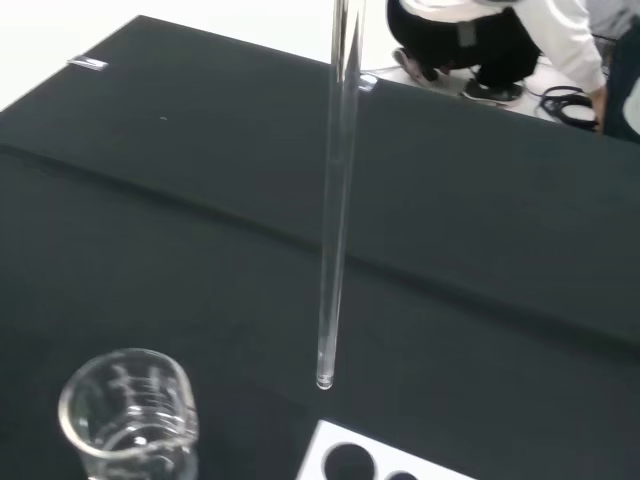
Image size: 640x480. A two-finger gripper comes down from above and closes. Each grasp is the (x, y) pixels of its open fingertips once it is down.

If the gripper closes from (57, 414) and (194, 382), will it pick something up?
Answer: Yes

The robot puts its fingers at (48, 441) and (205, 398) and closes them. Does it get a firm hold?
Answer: Yes

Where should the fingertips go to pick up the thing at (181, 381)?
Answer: [[47, 449], [207, 403]]

